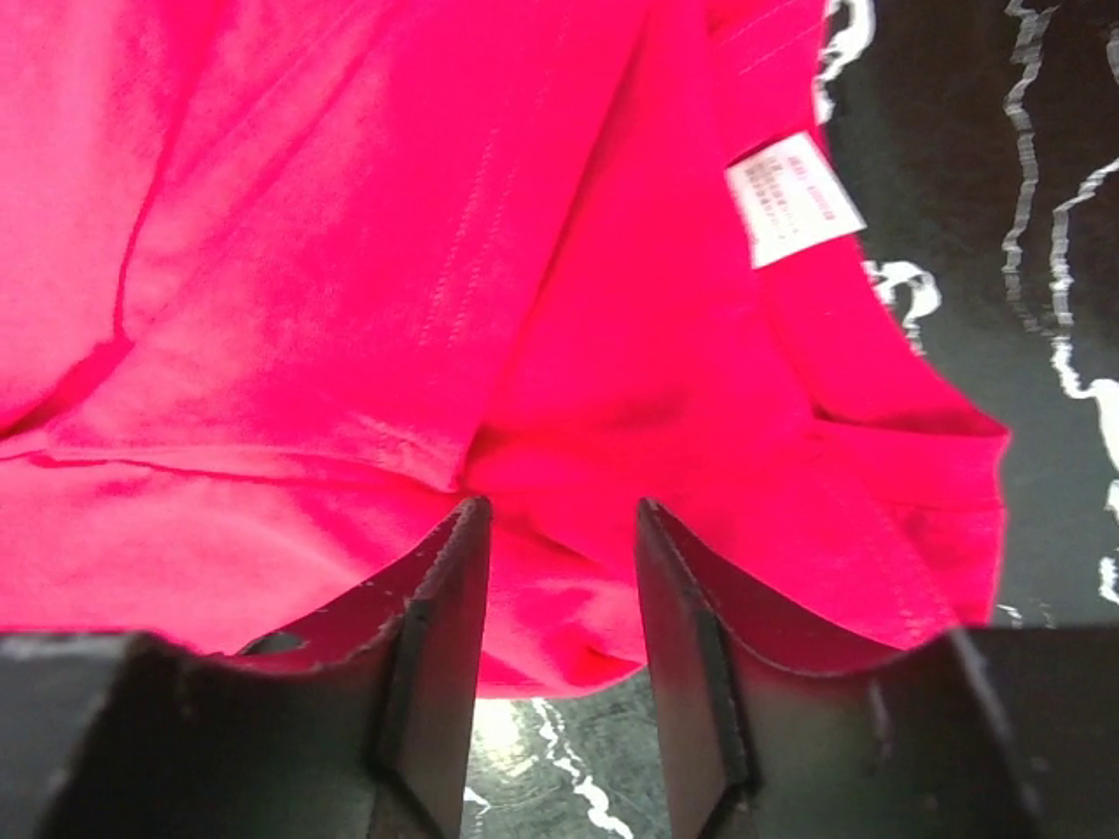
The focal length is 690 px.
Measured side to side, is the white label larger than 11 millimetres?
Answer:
Yes
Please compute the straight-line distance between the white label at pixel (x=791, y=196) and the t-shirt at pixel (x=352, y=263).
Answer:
102 millimetres
